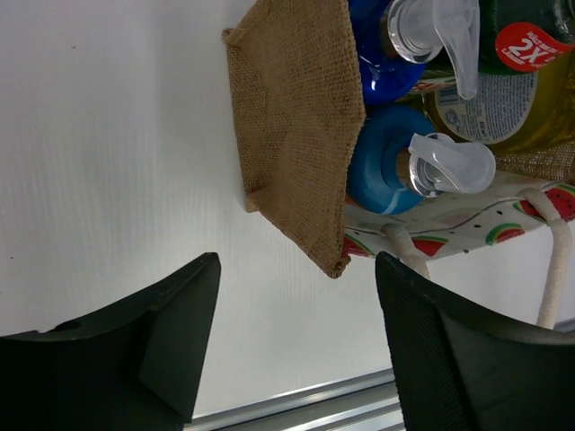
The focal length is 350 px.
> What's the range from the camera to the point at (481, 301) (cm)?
42.2 cm
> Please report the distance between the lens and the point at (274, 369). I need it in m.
0.333 m
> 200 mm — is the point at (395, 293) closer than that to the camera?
Yes
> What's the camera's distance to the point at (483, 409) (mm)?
64 mm
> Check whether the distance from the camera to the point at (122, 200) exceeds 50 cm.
No
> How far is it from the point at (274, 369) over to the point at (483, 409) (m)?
0.296 m
